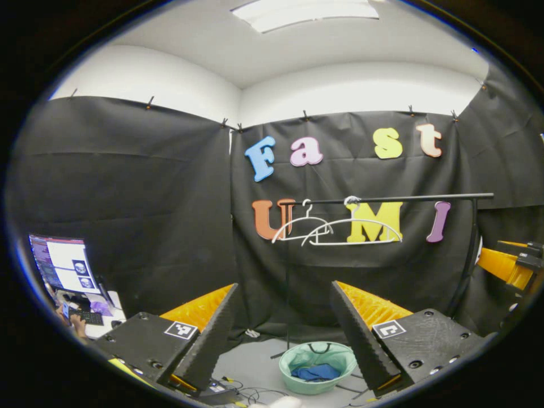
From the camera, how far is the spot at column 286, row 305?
118.0 centimetres.

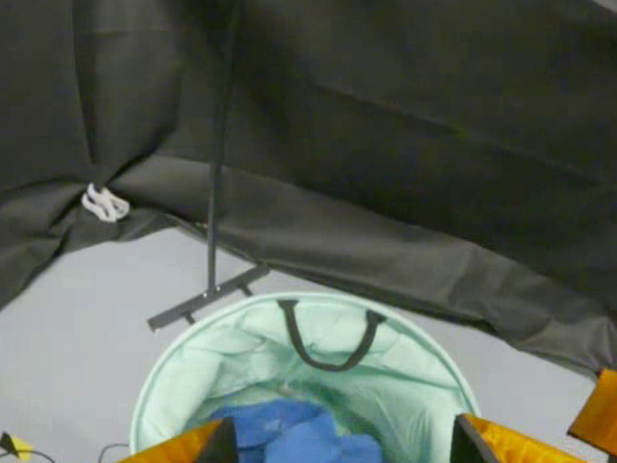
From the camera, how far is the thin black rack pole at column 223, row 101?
58.3 centimetres.

